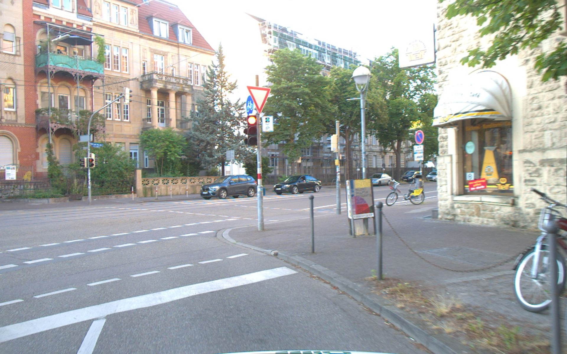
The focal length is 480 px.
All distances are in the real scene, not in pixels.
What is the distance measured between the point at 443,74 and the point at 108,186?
27984mm

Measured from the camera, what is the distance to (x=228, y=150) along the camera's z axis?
137ft

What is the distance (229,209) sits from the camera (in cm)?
2163

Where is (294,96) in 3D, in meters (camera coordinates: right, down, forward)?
(0.61, -6.67, 43.21)

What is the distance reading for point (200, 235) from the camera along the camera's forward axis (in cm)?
1257

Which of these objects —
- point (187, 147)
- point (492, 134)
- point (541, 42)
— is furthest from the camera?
point (187, 147)

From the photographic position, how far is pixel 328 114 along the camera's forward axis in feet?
165

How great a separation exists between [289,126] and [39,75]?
21.0m

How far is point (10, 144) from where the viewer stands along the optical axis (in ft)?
112

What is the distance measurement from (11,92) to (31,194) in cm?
918

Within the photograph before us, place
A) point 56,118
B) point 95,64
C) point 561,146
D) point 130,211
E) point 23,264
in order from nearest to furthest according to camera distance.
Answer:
point 23,264, point 561,146, point 130,211, point 56,118, point 95,64

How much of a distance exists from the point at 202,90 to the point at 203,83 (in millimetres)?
745

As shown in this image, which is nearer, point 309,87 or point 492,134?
point 492,134

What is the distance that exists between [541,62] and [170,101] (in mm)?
40751

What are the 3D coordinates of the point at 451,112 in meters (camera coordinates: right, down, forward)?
(3.73, -1.34, 10.88)

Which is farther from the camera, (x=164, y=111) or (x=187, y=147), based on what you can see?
(x=164, y=111)

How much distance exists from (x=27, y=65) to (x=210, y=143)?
1481 cm

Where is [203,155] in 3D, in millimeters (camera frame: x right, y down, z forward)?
(-7643, -1563, 42989)

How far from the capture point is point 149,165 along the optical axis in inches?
1664

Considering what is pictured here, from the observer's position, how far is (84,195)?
3277 cm

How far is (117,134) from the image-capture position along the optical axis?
4103cm

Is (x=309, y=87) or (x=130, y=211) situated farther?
(x=309, y=87)

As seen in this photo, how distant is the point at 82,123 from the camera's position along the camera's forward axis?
1425 inches
